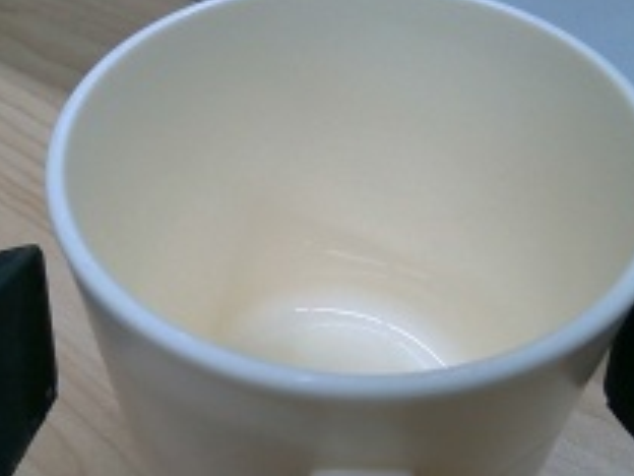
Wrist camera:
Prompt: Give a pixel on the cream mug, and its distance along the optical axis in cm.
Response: (364,294), 15.7 cm

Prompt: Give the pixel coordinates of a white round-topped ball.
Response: I don't see a white round-topped ball.

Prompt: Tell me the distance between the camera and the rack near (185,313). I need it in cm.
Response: I can't answer that: there isn't a rack in the photo.

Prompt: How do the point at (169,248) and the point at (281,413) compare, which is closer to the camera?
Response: Between the point at (169,248) and the point at (281,413), the one closer to the camera is the point at (281,413).

